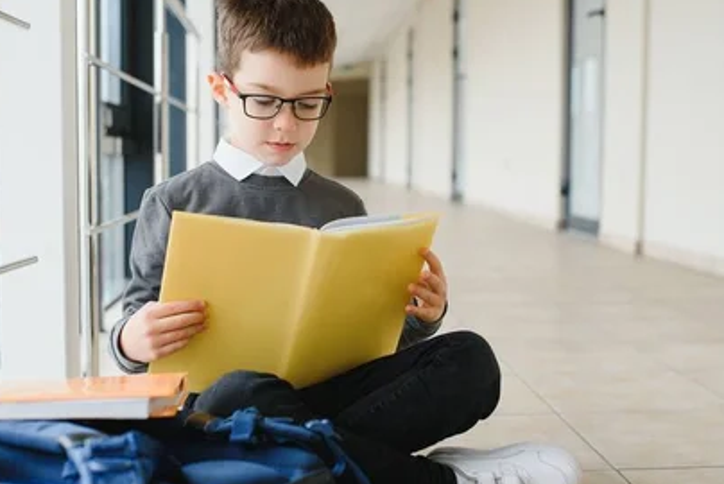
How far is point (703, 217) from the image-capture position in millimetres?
3607

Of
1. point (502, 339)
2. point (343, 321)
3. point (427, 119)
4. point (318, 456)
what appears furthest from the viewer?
point (427, 119)

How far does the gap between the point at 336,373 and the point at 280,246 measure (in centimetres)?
25

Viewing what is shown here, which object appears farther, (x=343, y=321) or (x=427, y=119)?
(x=427, y=119)

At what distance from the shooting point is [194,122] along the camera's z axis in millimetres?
3003

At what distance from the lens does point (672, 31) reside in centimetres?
389

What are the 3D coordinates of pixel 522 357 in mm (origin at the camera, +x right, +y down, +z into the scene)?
(326, 235, 2023)

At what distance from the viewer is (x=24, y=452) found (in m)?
0.74

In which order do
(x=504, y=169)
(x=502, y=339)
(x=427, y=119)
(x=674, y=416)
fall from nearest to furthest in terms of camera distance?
(x=674, y=416) < (x=502, y=339) < (x=504, y=169) < (x=427, y=119)

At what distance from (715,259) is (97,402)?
10.1 feet

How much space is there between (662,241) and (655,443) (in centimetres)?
273

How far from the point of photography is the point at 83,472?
674mm

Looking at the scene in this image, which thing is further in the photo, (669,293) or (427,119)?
(427,119)

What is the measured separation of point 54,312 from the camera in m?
1.09

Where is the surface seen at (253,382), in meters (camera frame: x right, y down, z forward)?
(-0.11, 0.14, 0.99)

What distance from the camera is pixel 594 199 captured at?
5164 mm

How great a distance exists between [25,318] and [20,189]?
0.15 metres

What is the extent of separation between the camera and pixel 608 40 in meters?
4.66

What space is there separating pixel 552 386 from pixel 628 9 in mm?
3011

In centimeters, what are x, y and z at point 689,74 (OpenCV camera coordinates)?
(122, -63, 374)

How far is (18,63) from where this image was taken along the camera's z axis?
1.06 meters

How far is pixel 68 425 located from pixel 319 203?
1.60ft

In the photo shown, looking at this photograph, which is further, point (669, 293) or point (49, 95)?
point (669, 293)
